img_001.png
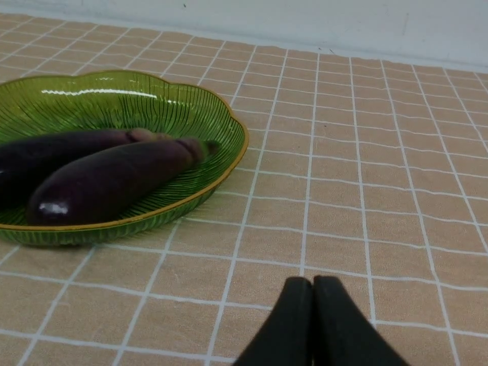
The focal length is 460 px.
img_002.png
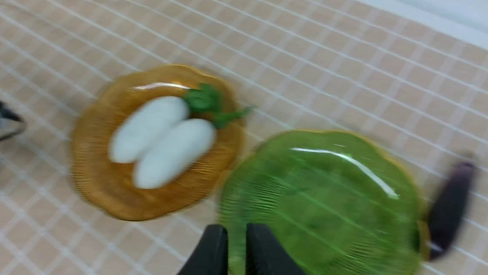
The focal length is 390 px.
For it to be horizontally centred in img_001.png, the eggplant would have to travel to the right.
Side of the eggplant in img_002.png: right.
